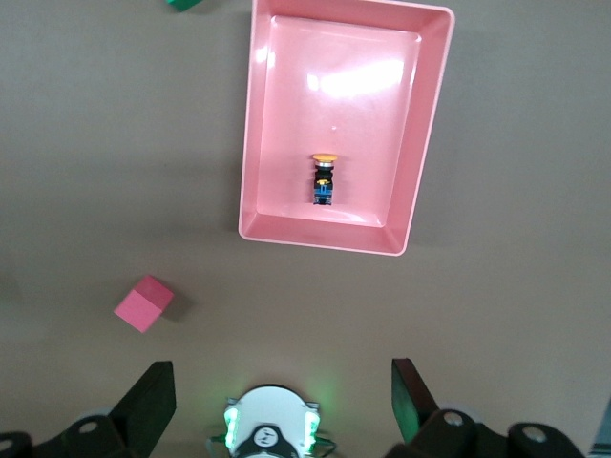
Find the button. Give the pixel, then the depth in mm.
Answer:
[323,178], 559 mm

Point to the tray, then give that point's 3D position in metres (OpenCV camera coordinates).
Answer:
(250, 123), at (-0.078, -0.148, 0.508)

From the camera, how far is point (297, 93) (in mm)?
557

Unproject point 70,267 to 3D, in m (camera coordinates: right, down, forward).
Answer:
(-0.424, 0.066, 0.654)

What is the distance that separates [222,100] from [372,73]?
0.751 feet

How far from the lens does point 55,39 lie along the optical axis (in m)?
0.54

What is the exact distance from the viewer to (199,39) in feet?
1.75

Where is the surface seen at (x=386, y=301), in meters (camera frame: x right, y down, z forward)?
(0.142, 0.129, 0.667)

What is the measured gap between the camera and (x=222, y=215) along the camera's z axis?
620mm

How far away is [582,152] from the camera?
1.893ft

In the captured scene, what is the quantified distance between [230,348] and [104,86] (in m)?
0.50

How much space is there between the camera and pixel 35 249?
0.64m

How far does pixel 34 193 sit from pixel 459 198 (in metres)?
0.70

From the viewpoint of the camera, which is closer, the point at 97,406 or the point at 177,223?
the point at 177,223

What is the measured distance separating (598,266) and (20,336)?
1067 millimetres

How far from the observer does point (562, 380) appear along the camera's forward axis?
0.71 meters

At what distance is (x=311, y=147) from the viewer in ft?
1.91

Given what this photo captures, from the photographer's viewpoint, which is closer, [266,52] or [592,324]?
[266,52]

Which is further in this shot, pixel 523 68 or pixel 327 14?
pixel 523 68
